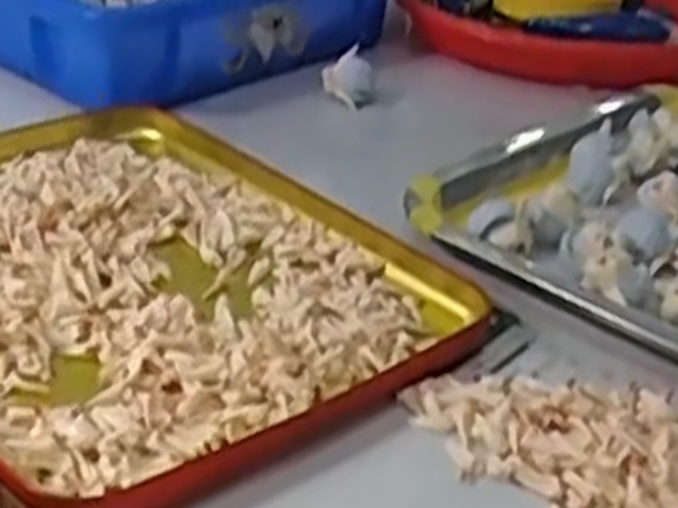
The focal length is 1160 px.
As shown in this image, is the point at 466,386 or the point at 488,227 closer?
the point at 466,386

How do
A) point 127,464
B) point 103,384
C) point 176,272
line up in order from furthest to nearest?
point 176,272 → point 103,384 → point 127,464

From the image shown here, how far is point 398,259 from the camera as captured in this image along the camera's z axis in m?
0.483

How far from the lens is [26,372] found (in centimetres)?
40.3

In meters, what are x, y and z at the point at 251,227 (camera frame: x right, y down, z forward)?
(-0.038, -0.011, 0.504)

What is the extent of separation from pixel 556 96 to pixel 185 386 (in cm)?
38.1

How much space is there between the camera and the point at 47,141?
1.864ft

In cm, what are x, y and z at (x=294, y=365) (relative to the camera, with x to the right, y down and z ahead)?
(-1.5, 3.8, 39.8)

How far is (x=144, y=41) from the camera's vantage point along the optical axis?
23.85 inches

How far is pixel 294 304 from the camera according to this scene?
44.6 cm

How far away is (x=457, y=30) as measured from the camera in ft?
2.349

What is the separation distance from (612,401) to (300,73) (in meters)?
0.354

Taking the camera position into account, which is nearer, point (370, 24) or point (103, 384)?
point (103, 384)

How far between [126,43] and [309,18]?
0.408 feet

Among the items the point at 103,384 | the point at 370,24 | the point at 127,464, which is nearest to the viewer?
the point at 127,464

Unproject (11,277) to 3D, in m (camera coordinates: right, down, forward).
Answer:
(-0.125, 0.009, 0.445)

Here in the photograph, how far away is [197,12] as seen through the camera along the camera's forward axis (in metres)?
0.611

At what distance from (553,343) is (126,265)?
173 mm

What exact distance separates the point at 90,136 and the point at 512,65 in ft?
0.888

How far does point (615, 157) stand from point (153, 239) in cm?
22.1

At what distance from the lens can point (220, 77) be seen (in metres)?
0.669

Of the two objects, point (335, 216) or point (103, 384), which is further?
point (335, 216)

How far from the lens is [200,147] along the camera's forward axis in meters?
0.561
